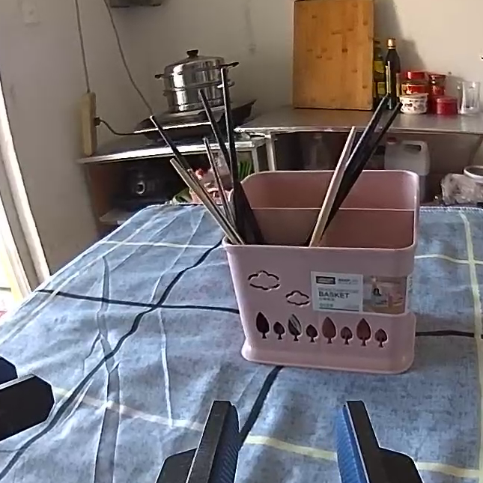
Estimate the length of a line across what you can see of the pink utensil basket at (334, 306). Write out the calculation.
Real span ≈ 14.0 cm
Edges: (229, 267), (412, 273)
Apparent span = sqrt((412 - 229)^2 + (273 - 267)^2) = 183 px
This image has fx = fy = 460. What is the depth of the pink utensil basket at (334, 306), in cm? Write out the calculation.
Depth = focal length * real span / apparent span = 460 * 14.0 / 183 = 35.2 cm
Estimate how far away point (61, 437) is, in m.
0.328
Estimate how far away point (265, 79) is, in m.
1.696
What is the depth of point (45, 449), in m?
0.316
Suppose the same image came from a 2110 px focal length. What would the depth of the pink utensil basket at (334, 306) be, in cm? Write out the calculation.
Depth = focal length * real span / apparent span = 2110 * 14.0 / 183 = 161.4 cm
